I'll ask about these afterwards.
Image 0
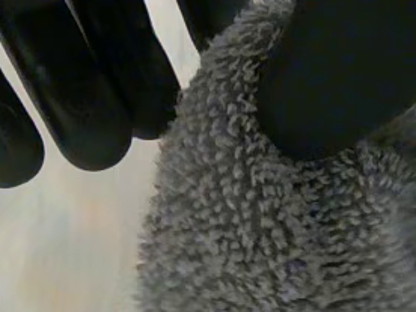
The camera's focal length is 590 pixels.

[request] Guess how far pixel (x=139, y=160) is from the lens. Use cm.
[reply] 55.0
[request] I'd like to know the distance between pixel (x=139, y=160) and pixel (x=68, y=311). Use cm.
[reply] 15.5
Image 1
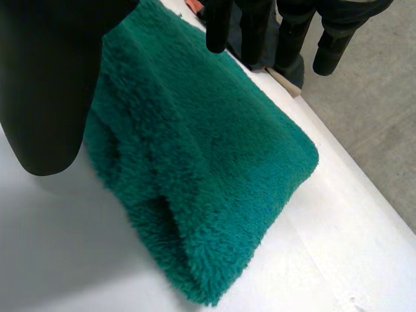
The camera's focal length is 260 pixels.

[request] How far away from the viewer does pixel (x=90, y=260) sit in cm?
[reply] 10.6
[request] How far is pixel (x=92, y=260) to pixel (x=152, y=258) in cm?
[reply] 2.8
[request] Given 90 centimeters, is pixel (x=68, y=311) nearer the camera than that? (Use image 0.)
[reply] Yes
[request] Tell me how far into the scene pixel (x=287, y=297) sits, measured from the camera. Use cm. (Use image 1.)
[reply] 15.5
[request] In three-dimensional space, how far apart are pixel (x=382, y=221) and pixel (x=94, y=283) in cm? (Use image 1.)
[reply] 47.3
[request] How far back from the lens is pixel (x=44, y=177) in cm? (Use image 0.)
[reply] 55.1
